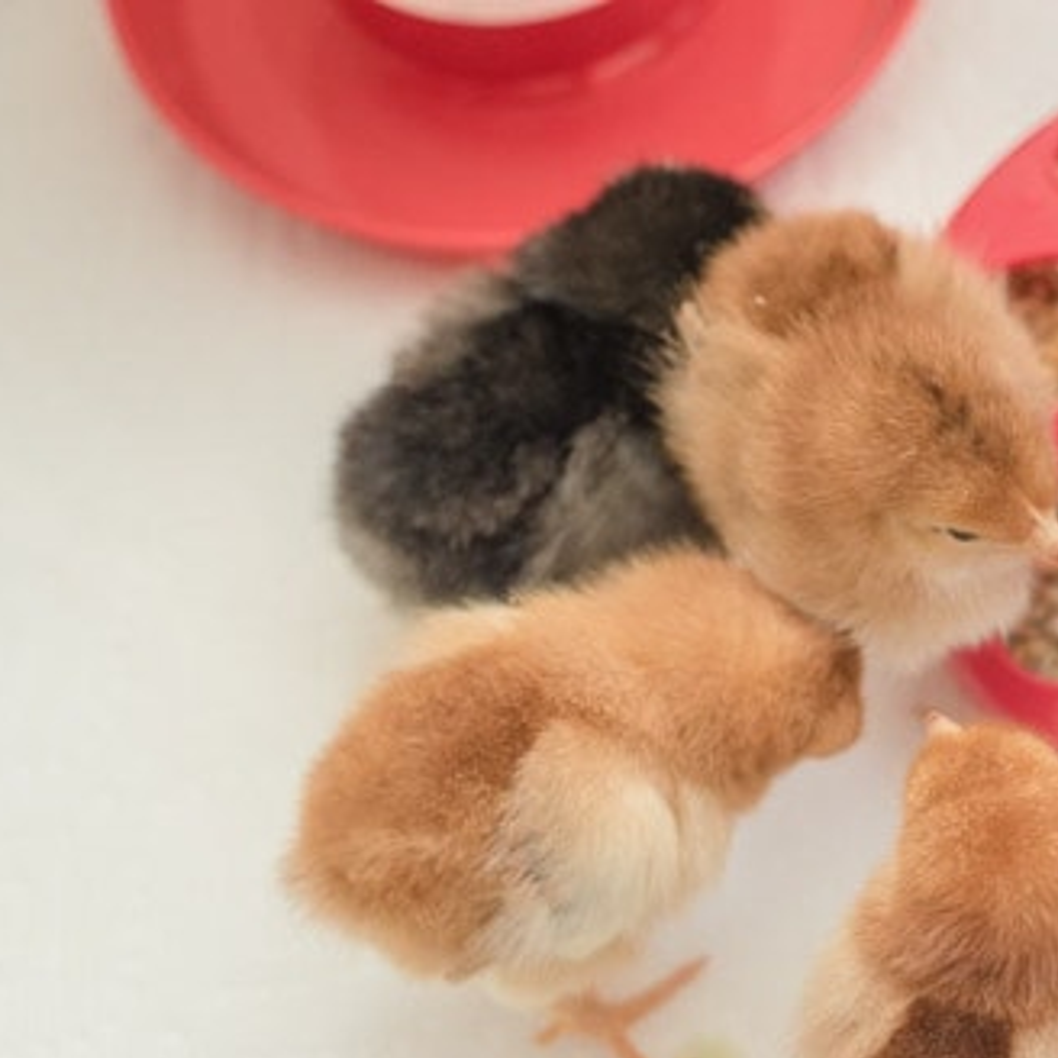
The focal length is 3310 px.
- true width of the black chick at column 537, row 404: 6 cm.
- the black chick at column 537, row 404 camera distance: 57 cm.
